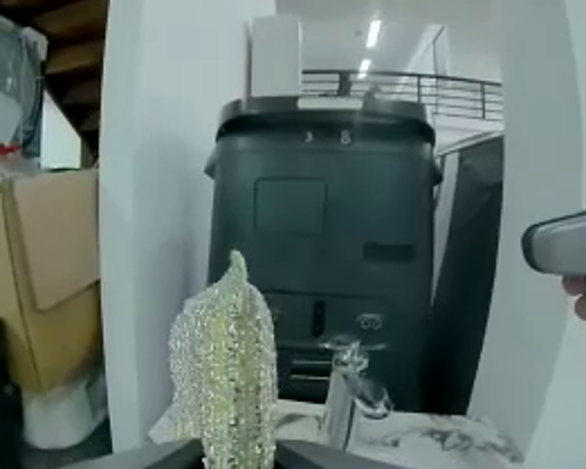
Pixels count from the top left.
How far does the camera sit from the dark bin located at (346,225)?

30.4 inches.

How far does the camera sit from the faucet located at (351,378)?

14.7 inches.

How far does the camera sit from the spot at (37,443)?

32.8 inches.

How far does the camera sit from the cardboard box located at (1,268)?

19.9 inches.

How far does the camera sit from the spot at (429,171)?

32.6 inches.

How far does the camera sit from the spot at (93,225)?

28.1 inches.

